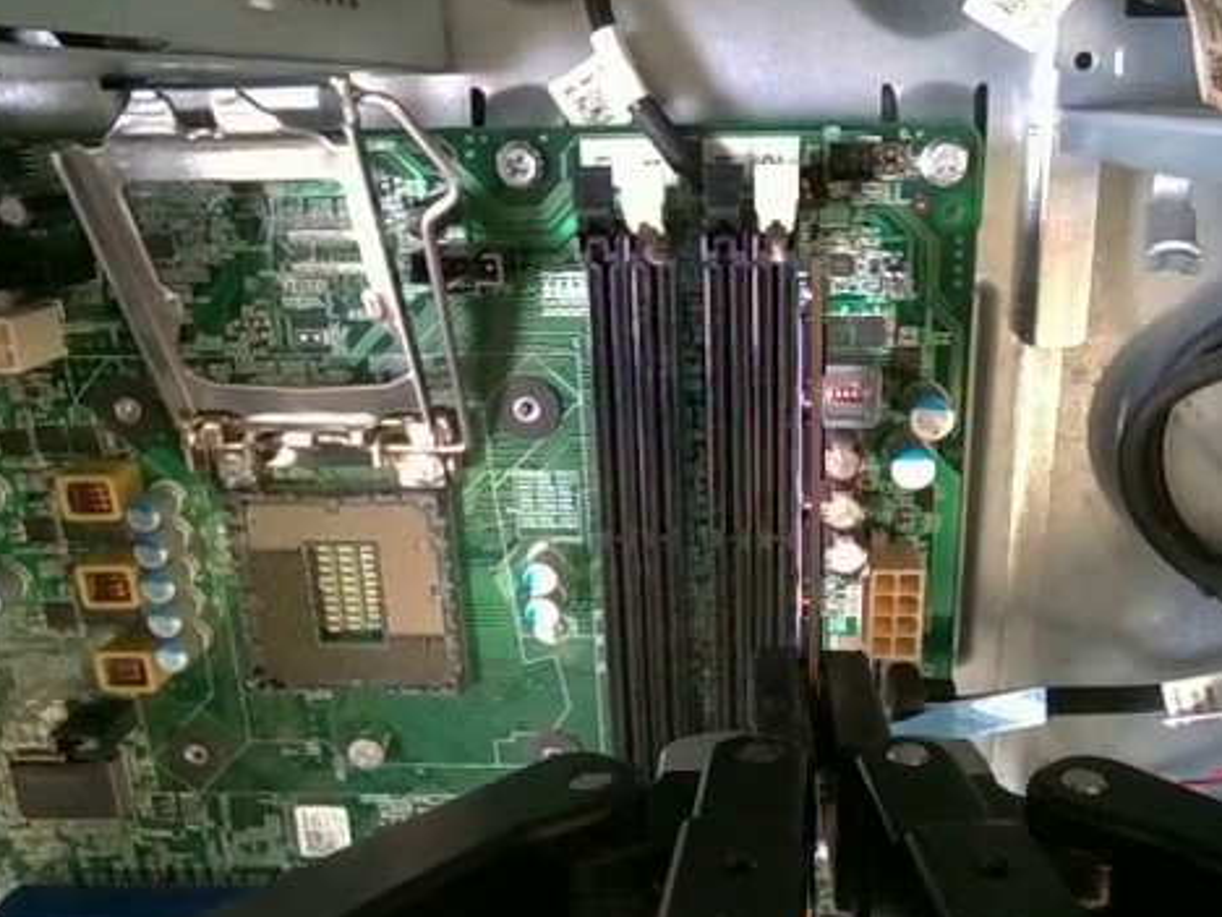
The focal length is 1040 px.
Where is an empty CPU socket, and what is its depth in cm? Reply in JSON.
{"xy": [345, 578], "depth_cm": 19.8}
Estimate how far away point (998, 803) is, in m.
0.110
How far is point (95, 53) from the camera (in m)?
0.087
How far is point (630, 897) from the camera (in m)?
0.110
